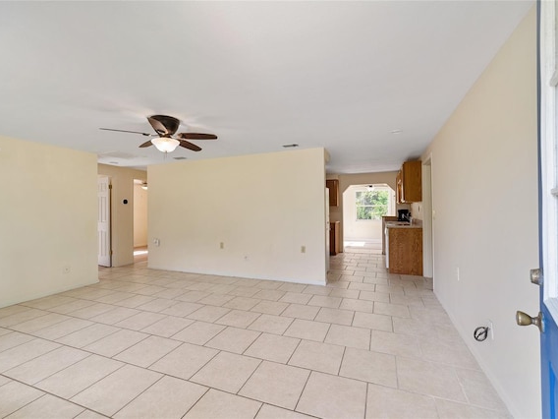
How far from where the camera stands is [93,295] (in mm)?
3889

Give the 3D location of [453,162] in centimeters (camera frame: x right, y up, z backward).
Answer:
(184, 49, -247)

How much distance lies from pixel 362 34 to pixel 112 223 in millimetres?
6341

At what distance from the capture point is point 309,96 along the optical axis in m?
2.23

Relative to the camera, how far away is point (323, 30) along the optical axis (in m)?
1.40

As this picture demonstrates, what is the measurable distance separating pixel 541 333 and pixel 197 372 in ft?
6.84

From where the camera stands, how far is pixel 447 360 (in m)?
1.93

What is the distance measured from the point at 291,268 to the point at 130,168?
475 cm

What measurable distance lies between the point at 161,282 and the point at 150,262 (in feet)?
4.50

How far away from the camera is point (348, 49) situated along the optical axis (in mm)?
1555

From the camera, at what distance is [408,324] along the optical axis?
8.46 ft

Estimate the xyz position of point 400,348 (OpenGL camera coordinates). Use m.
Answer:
(1.09, -1.24, -2.14)

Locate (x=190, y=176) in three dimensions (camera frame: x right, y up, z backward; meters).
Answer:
(-1.82, 0.68, -5.19)

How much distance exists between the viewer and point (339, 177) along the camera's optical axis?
7.17 m

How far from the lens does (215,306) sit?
3.30 metres

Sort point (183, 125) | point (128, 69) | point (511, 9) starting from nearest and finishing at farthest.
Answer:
point (511, 9) → point (128, 69) → point (183, 125)

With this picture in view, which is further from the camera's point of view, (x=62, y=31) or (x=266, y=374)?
(x=266, y=374)

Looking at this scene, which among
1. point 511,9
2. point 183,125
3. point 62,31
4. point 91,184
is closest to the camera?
point 511,9

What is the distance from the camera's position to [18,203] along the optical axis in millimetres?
3699

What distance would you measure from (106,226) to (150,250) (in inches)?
50.7

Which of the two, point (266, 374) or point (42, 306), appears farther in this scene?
point (42, 306)

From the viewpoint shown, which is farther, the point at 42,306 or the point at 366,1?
the point at 42,306

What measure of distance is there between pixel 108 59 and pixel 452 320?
12.6 ft
